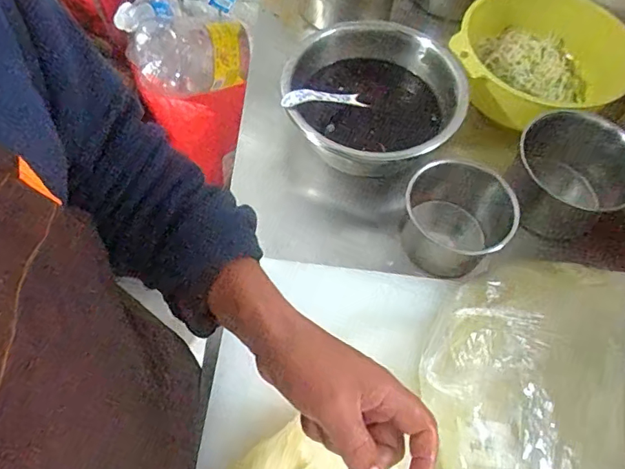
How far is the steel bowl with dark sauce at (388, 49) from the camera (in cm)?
75.8
